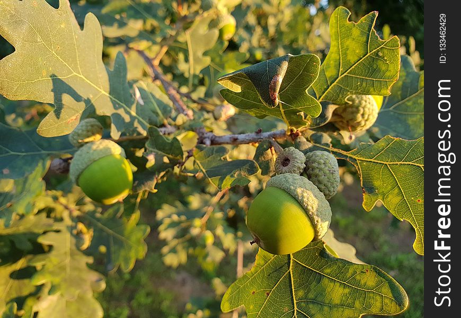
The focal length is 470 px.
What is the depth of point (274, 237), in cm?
11.9
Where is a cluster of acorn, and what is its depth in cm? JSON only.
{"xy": [305, 185], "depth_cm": 12.6}
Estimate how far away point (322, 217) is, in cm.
12.4
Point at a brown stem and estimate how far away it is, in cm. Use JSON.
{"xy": [167, 86], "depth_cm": 22.2}
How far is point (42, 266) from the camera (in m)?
0.209
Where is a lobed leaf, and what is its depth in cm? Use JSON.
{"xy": [392, 179], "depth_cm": 14.0}
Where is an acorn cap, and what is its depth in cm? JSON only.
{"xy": [306, 200], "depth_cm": 12.3}
